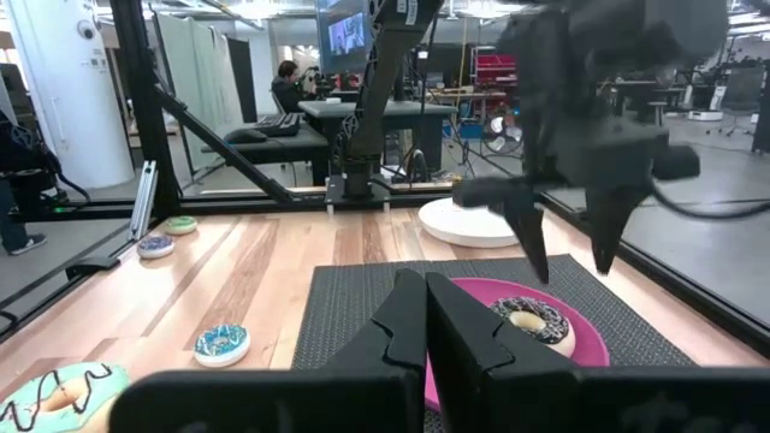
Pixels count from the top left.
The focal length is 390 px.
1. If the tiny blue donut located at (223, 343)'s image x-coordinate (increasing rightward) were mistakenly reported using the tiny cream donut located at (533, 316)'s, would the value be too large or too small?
too large
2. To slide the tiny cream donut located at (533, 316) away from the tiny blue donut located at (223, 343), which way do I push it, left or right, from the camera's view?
right
